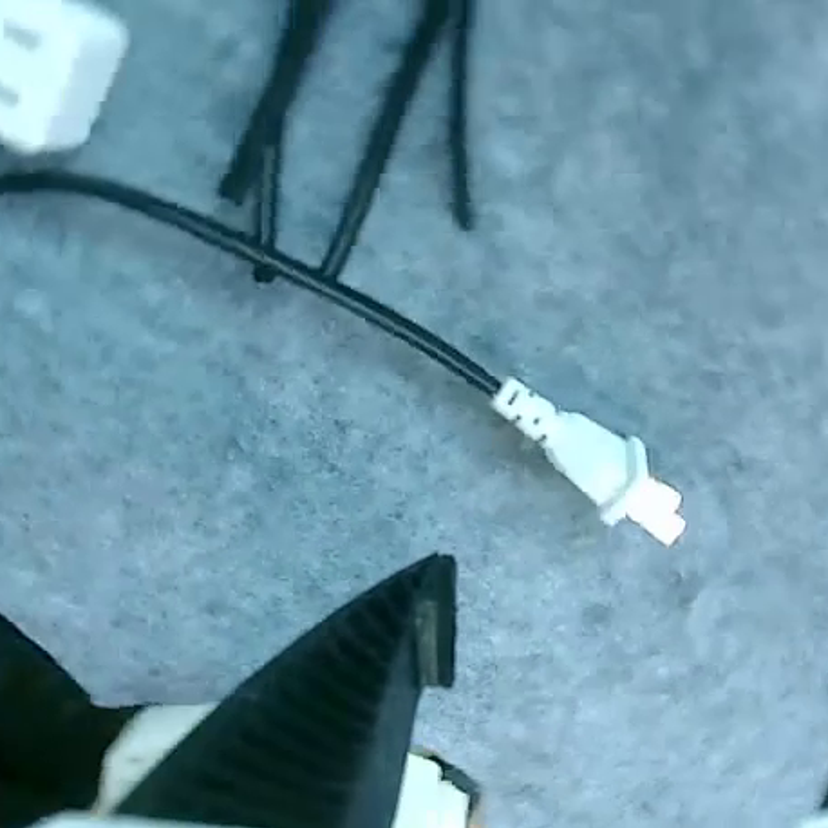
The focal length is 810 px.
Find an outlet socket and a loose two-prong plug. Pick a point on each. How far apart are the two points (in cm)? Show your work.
Outlet socket: pixel (6, 62), depth ≈ 15.1 cm
Loose two-prong plug: pixel (590, 467), depth ≈ 18.8 cm
Offset in the image plane ≈ 13.6 cm
Depth offset = 18.8 − 15.1 = 3.7 cm
Straight-line distance = √(offset in the image plane² + depth offset²) = √(13.6² + 3.7²) = 14.1 cm
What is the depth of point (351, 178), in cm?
17.6
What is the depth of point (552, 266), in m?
0.18
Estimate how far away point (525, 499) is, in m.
0.21
